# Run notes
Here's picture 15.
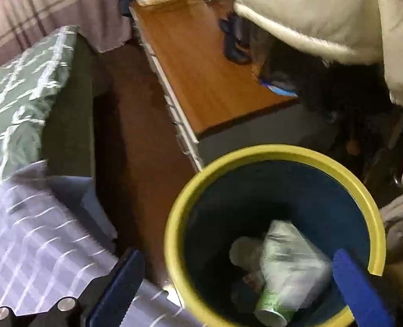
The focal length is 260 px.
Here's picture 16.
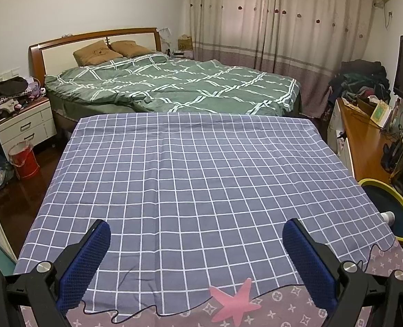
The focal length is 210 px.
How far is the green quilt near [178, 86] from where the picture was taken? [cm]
Approximately 141.6 centimeters
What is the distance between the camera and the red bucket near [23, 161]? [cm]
Approximately 122.6 centimeters
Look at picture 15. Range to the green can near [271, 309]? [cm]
Approximately 31.2 centimeters
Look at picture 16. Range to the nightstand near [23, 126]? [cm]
Approximately 131.6 centimeters
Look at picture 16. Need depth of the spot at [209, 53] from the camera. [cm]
Approximately 309.9 centimeters
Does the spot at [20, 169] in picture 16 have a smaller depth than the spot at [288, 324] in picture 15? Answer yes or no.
No
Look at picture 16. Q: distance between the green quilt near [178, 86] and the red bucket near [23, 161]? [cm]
Approximately 135.1 centimeters
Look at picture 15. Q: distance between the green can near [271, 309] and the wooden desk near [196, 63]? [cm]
Approximately 66.5 centimeters
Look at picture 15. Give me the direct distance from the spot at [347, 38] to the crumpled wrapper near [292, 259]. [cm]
Approximately 28.4 centimeters
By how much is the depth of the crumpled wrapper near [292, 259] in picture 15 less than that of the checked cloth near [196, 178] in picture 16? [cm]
5.3 centimeters
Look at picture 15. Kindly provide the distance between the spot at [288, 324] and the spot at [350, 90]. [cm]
Approximately 36.9 centimeters
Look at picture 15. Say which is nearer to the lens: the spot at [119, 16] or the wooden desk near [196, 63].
The wooden desk near [196, 63]
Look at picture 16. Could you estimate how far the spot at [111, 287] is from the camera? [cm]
Approximately 19.0 centimeters
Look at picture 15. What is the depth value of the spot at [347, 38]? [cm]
Approximately 22.8 centimeters
